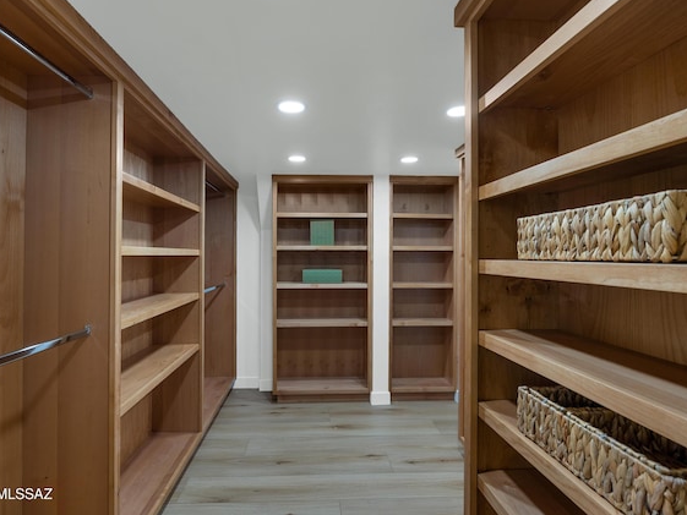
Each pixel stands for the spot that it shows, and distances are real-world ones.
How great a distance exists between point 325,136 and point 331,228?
4.63 ft

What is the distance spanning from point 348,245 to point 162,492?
2.59m

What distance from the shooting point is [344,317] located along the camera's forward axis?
13.3 ft

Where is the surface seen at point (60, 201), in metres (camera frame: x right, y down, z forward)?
(-1.10, -0.22, 1.54)

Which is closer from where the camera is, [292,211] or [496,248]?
[496,248]

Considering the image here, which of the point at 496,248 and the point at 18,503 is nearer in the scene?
the point at 496,248

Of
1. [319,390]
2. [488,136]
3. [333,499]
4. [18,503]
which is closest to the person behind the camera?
[488,136]

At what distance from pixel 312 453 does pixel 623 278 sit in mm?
2571

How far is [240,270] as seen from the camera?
413 centimetres

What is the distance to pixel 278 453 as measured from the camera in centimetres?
277

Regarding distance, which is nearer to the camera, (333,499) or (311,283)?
(333,499)

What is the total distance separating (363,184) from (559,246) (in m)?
3.06

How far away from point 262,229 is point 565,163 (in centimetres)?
338

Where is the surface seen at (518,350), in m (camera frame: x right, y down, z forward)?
(0.45, 0.24, 1.03)

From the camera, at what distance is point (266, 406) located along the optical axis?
3645 millimetres

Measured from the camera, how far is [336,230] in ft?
13.3

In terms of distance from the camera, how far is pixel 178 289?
2806mm

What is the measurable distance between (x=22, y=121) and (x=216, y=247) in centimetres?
263

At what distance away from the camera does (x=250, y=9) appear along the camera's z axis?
1.18m

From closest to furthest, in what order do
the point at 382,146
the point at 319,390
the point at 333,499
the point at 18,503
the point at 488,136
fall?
the point at 488,136, the point at 18,503, the point at 333,499, the point at 382,146, the point at 319,390

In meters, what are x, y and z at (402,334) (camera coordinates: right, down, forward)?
(0.60, 0.79, 4.08)

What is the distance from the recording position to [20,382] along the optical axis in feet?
4.88

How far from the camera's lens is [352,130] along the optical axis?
237 cm
